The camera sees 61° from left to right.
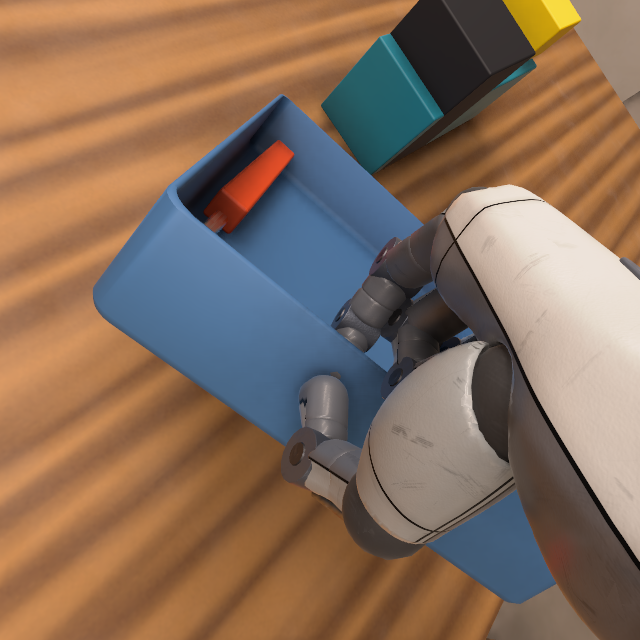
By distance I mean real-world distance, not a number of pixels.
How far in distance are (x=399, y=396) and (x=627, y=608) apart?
0.167 ft

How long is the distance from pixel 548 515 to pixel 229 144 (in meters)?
0.201

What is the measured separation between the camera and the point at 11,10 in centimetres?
36.5

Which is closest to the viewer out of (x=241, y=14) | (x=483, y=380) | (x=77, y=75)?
(x=483, y=380)

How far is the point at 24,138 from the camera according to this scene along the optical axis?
34.2 centimetres

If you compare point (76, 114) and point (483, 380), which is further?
point (76, 114)

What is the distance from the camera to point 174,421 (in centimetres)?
33.8

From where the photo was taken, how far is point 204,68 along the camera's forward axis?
0.441 meters

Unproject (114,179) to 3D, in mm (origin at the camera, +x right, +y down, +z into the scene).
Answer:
(-139, -95, 367)

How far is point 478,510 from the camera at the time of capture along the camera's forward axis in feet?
0.349

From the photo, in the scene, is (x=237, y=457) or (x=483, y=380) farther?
(x=237, y=457)

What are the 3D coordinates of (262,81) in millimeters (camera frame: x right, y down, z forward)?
(-50, -208, 472)

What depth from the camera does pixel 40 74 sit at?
0.362m

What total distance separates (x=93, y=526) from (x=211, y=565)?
0.073 m

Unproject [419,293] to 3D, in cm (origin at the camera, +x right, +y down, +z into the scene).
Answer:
(8.9, -2.4, 48.6)

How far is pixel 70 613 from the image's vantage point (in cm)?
27.8

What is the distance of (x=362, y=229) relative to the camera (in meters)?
0.464

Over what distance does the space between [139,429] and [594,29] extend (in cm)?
232.7

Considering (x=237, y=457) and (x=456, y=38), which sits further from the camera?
(x=456, y=38)

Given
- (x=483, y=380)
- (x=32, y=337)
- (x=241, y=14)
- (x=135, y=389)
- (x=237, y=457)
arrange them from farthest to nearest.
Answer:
(x=241, y=14), (x=237, y=457), (x=135, y=389), (x=32, y=337), (x=483, y=380)

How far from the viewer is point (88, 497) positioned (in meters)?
0.299

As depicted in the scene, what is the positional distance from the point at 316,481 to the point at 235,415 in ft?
0.730

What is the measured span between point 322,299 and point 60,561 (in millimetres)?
198
